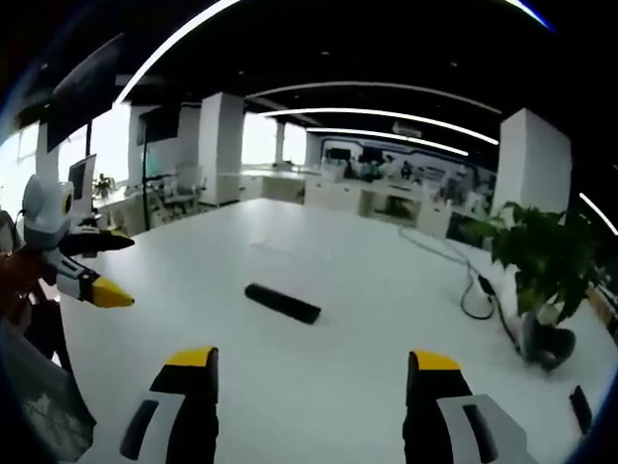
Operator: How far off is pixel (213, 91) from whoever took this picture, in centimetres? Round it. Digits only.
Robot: 308
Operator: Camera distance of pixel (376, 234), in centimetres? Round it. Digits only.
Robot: 80
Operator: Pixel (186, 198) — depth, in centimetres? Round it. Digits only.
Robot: 264
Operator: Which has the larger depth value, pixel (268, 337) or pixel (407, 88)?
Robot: pixel (407, 88)
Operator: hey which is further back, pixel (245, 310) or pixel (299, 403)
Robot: pixel (245, 310)
